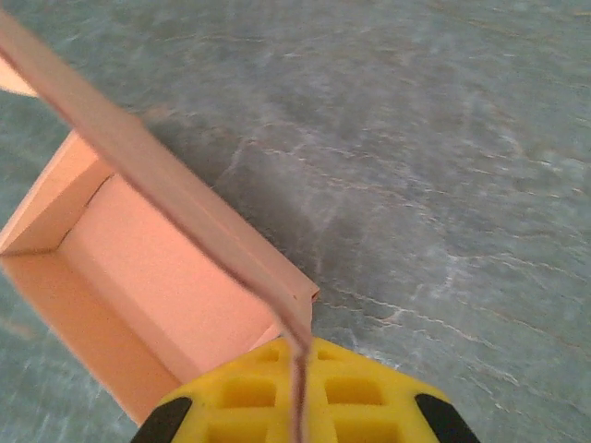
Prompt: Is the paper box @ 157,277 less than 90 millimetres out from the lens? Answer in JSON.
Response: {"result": false}

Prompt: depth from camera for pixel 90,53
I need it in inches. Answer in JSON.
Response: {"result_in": 9.5}

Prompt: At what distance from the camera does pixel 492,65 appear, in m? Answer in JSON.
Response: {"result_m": 0.214}

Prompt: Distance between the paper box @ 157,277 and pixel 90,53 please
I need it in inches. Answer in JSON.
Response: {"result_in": 6.2}

